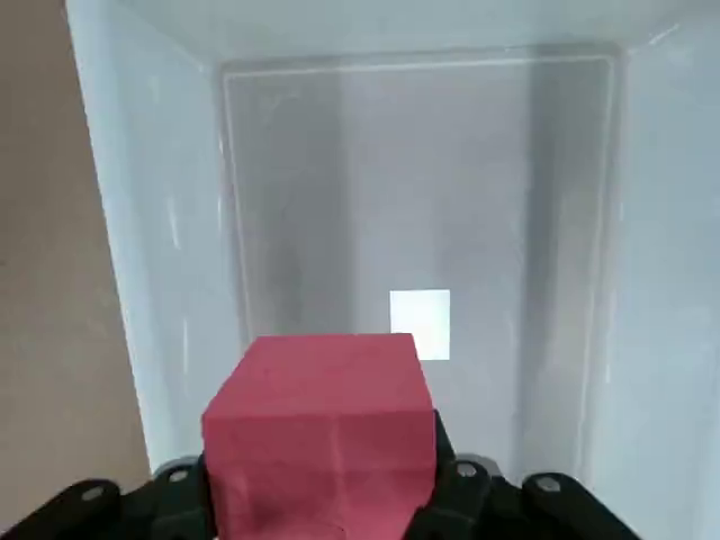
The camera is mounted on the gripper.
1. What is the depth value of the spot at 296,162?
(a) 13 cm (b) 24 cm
b
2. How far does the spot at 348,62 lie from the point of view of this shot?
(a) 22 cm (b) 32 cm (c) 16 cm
a
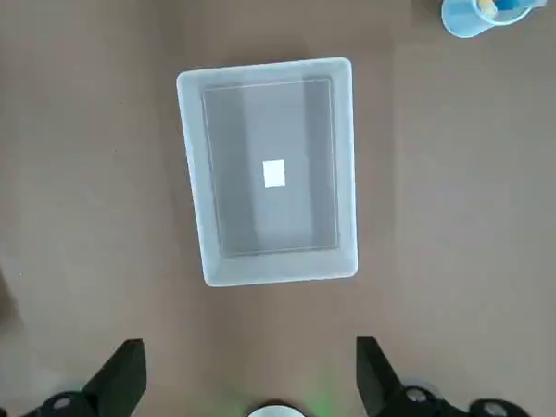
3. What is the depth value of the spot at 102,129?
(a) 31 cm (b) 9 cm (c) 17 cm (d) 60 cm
d
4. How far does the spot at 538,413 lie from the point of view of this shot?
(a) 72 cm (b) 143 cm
a
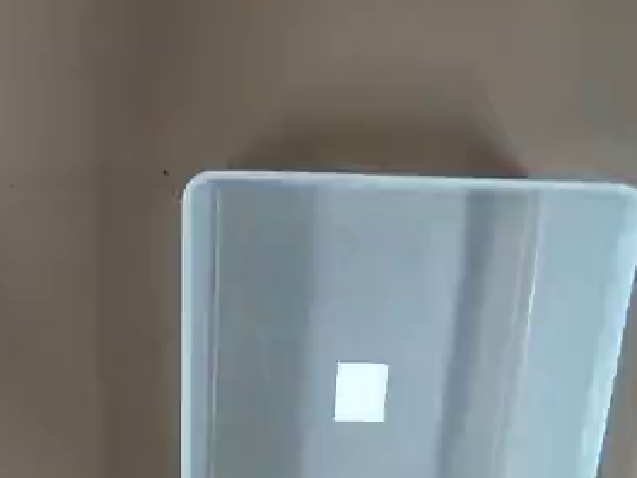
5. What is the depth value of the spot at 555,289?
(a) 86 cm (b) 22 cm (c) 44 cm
c
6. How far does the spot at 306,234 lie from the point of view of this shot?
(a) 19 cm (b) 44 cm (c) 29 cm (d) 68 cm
b
